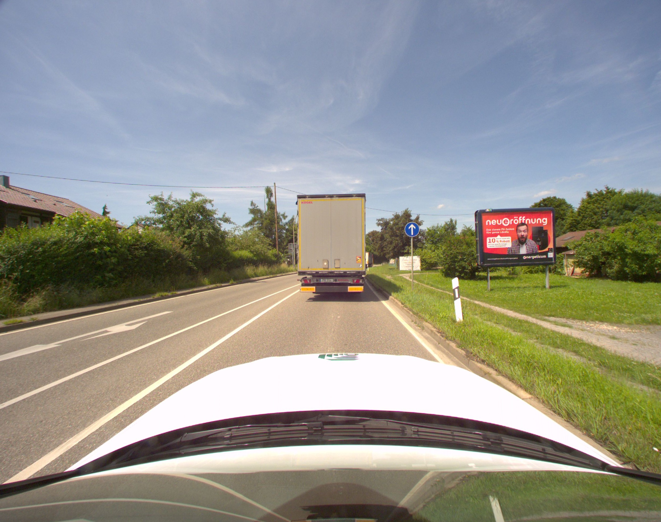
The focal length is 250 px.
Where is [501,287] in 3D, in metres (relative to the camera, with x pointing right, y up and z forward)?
(9.19, -1.52, 13.68)

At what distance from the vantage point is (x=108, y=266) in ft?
32.4

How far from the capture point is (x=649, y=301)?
863cm

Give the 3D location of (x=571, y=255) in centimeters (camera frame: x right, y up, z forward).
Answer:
(1854, 29, 1937)

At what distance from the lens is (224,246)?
18.9 metres

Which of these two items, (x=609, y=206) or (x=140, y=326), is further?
(x=609, y=206)

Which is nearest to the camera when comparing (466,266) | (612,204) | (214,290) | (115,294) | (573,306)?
(573,306)

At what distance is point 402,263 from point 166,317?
28.7 metres

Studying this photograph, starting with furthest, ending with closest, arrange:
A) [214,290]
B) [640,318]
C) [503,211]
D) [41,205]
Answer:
[41,205]
[214,290]
[503,211]
[640,318]

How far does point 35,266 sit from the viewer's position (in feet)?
25.5

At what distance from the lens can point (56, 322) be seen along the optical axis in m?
6.47

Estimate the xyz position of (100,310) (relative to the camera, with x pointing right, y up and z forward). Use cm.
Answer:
(-737, -158, 778)

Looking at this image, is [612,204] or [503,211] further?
[612,204]

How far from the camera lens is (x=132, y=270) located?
11115 millimetres

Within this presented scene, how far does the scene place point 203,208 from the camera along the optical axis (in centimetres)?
1674

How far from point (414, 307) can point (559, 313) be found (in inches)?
203

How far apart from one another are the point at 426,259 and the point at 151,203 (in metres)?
26.6

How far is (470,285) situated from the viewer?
1476 centimetres

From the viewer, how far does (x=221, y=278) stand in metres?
17.6

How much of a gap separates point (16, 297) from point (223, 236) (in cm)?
1046

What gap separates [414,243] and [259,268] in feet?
70.0

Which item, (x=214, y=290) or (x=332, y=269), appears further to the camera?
(x=214, y=290)

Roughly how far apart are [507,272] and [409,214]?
15412mm
